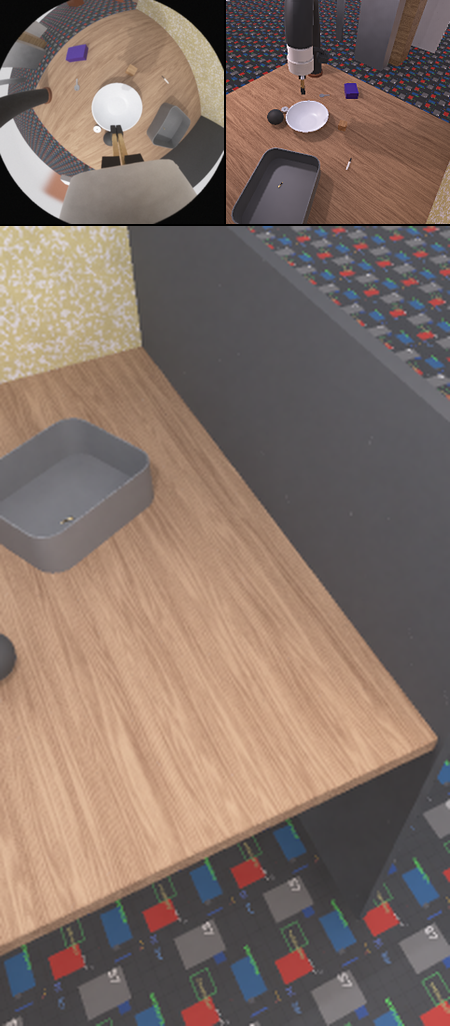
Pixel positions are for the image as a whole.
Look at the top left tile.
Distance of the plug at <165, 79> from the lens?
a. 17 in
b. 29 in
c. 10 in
c
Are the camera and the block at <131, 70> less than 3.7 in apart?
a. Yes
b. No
b
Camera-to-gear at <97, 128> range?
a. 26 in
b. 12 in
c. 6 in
b
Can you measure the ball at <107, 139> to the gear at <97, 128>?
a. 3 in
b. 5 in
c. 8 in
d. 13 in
a
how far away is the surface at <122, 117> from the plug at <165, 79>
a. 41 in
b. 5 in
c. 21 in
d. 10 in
d
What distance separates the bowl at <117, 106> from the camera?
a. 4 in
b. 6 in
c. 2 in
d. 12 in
d
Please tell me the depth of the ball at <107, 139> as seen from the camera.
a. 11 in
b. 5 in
a
